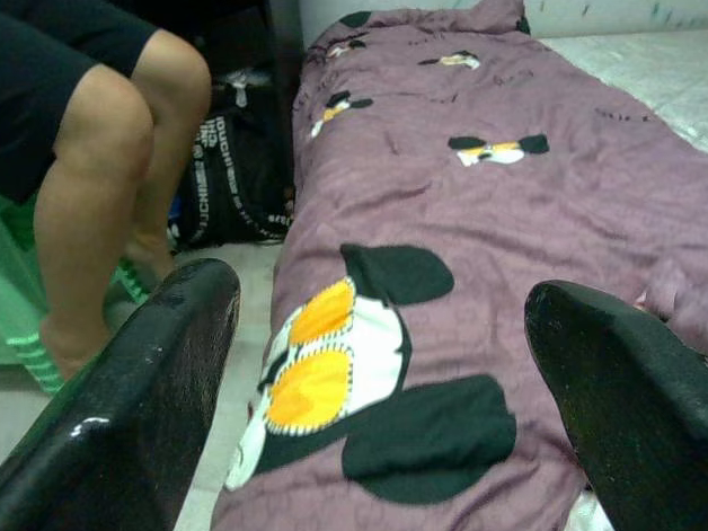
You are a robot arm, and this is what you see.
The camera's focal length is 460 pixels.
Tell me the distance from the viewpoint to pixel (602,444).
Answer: Approximately 7.5 cm
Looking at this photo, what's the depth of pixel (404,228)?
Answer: Approximately 45.8 cm
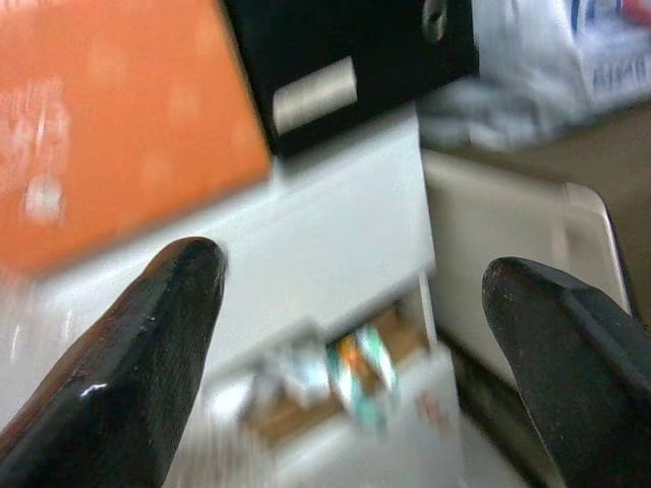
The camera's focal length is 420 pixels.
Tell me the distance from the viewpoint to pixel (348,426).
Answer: Approximately 46.1 cm
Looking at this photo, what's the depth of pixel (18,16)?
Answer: Approximately 21.4 cm
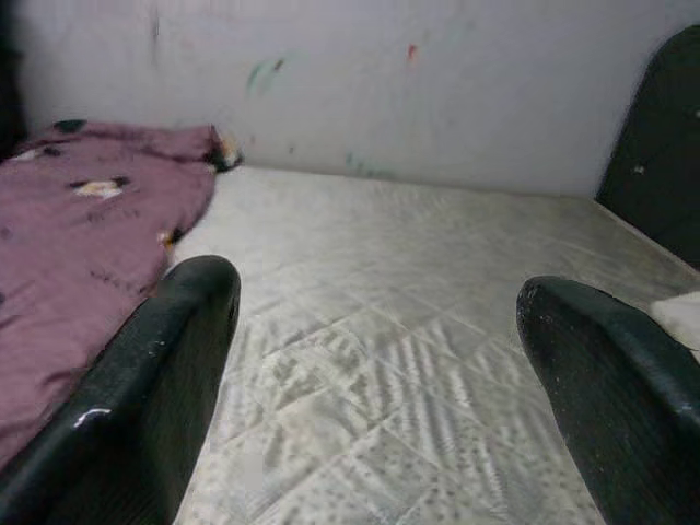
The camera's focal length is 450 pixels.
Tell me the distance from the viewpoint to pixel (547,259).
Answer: Approximately 101.7 cm
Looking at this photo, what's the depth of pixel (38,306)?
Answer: Approximately 63.5 cm
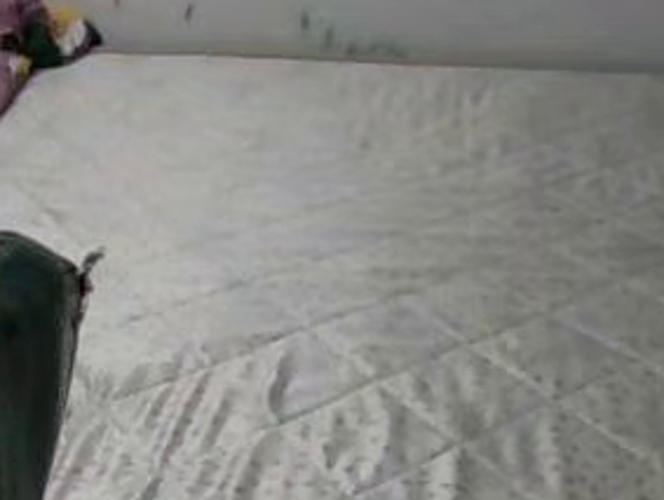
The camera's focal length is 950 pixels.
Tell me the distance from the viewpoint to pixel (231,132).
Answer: Approximately 117.4 cm
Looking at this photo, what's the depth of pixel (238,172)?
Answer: Approximately 107.1 cm
